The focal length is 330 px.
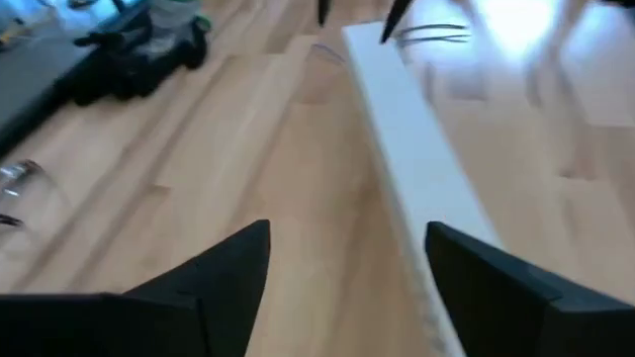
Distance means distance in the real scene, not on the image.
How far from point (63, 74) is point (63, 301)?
1.848 ft

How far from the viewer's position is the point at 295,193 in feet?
1.009

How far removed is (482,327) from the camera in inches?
2.99

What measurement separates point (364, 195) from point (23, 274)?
30.5cm

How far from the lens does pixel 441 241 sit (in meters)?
0.095

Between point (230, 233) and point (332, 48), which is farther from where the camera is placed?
point (332, 48)

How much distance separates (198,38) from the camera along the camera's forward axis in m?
0.505

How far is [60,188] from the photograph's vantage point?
0.347 m

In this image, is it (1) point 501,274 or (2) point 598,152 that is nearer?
(1) point 501,274

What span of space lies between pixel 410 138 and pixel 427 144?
0.015 metres

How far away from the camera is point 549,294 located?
6.0 centimetres

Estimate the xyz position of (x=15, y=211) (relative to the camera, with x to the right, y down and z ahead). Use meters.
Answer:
(-0.307, 0.034, 0.331)

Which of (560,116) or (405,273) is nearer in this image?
(405,273)

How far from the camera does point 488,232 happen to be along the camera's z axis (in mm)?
200

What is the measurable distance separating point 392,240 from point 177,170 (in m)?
0.231

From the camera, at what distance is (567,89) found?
1.168 feet

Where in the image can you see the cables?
(436, 38)

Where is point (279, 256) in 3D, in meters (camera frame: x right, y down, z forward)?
(-0.031, 0.064, 0.268)
